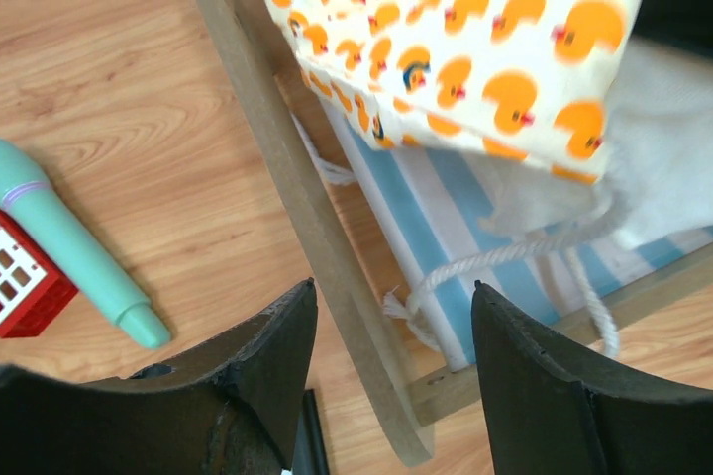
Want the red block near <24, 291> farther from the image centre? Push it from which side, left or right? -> right
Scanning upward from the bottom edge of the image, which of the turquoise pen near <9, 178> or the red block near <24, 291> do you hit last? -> the turquoise pen
